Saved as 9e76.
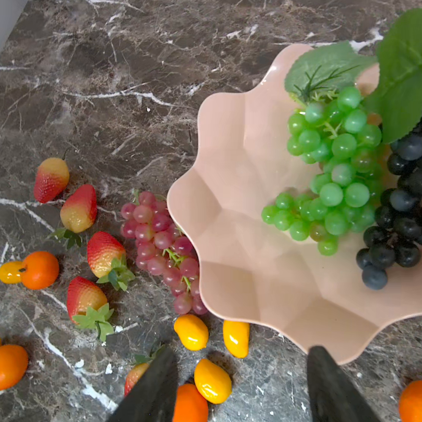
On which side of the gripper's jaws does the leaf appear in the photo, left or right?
Right
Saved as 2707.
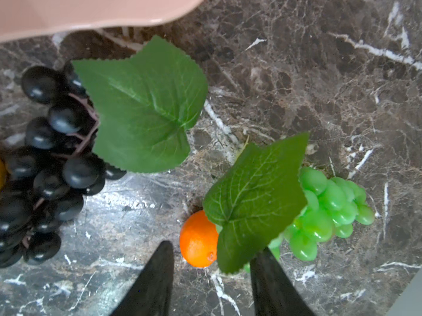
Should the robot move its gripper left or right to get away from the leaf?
Right
